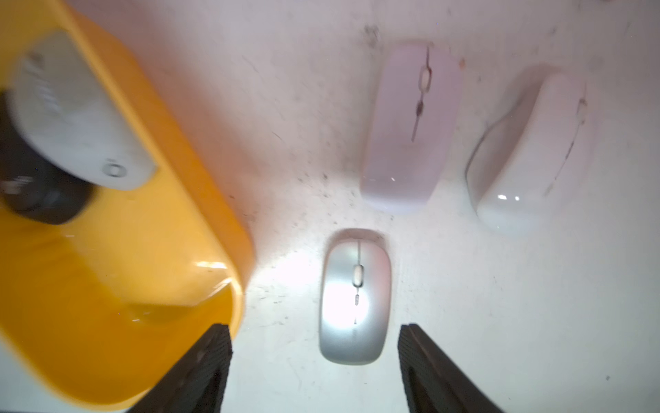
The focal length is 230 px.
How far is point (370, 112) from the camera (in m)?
0.183
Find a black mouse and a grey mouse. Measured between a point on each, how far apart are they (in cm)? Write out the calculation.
Black mouse: pixel (60, 190), depth ~ 17.2 cm
Grey mouse: pixel (356, 293), depth ~ 19.6 cm
Difference across the image ~ 23.9 cm
Depth difference = 19.6 - 17.2 = 2.4 cm
Straight-line distance = sqrt(difference across the image**2 + depth difference**2) = sqrt(23.9**2 + 2.4**2) = 24.0 cm
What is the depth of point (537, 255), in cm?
20.2
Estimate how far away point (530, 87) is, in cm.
17.7
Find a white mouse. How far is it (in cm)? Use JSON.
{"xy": [416, 98], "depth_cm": 17.0}
